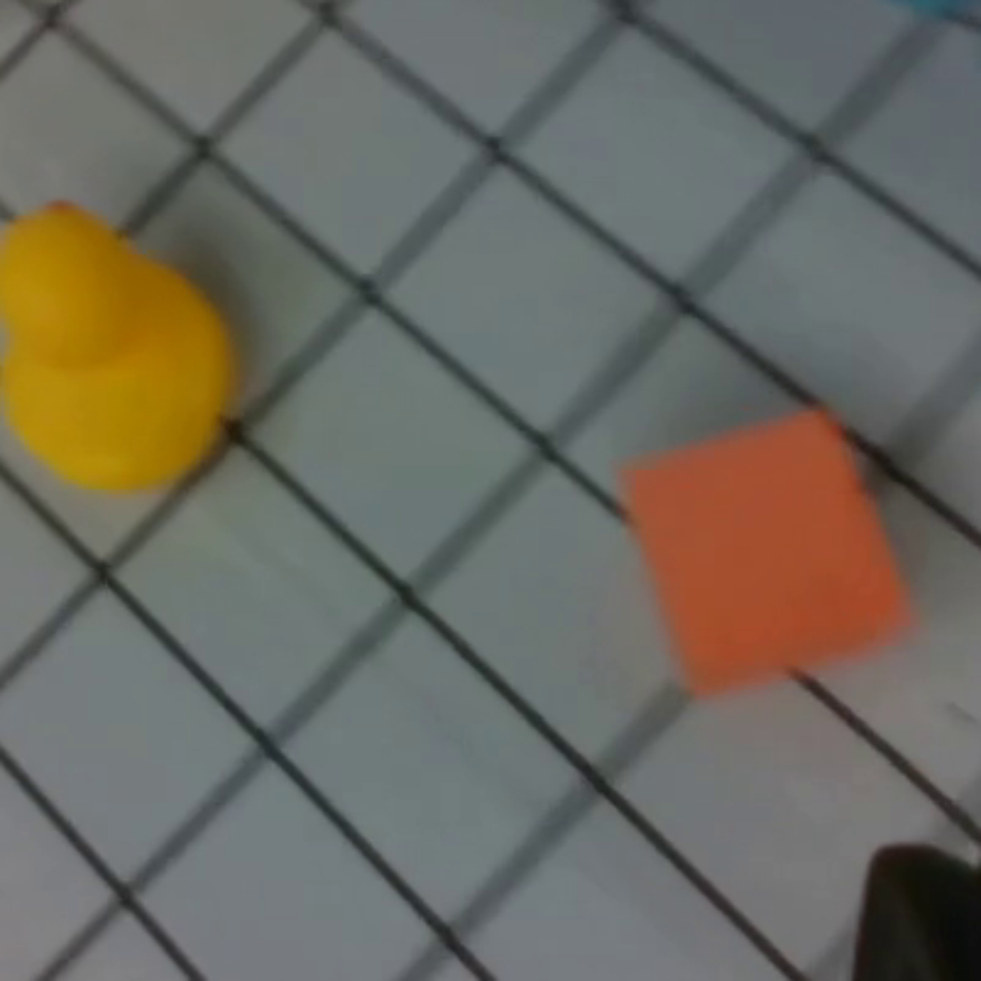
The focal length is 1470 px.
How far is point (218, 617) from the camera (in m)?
0.31
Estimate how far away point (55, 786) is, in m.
0.31
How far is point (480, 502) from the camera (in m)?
0.30
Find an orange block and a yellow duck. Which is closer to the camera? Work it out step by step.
Orange block: at (759, 527), depth ~ 25.4 cm
Yellow duck: at (118, 363), depth ~ 28.9 cm
Depths: 25.4 < 28.9
Answer: orange block
